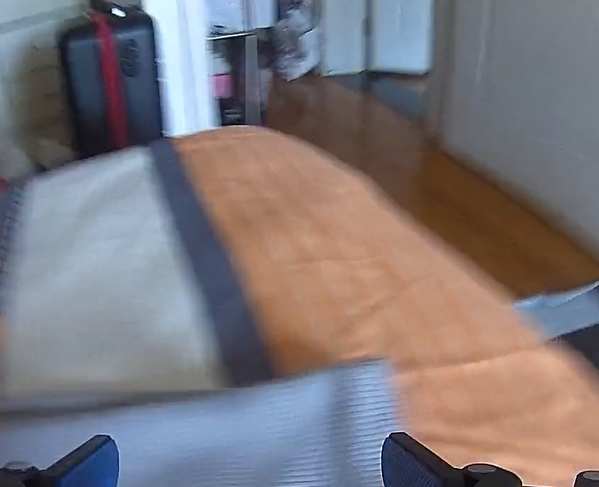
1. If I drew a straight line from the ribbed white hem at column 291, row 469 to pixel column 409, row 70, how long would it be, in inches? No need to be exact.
101 inches
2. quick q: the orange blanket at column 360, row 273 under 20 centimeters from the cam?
no
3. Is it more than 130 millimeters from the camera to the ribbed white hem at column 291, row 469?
yes
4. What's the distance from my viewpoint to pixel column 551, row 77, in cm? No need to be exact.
140 centimeters
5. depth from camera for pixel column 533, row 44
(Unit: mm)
1417 millimeters
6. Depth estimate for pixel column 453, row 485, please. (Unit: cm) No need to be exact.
9 centimeters
